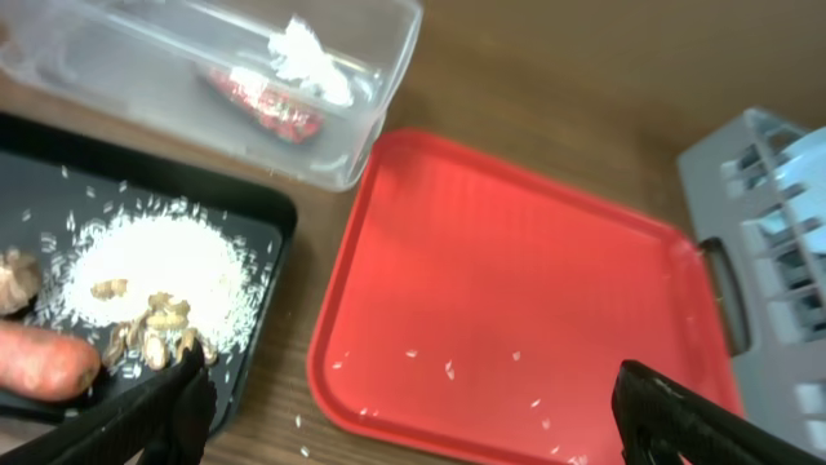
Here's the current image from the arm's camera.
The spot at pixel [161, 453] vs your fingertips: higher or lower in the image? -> lower
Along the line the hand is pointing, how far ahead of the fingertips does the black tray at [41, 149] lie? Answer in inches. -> 9.3 inches
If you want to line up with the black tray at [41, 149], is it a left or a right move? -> left
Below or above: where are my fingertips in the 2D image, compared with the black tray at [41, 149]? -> below
